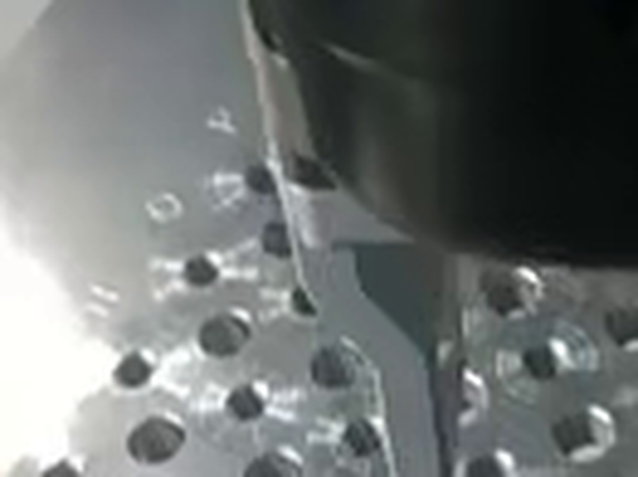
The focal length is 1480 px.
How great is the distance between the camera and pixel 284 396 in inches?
8.79

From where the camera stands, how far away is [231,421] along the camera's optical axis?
223 mm

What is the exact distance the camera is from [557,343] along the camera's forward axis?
21.6 cm

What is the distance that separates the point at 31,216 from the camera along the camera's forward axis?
0.26m

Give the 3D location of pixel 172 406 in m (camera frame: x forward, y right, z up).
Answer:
(0.228, -0.022, -0.025)

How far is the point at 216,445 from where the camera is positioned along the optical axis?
8.71 inches

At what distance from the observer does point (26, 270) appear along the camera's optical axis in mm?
255

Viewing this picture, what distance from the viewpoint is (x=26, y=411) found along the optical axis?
0.23m

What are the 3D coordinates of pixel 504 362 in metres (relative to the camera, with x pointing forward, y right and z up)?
(0.216, 0.027, -0.018)

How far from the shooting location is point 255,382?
0.23 m

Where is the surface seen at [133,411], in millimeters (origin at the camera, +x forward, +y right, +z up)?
(230, -27, -26)

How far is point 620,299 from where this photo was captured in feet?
0.71
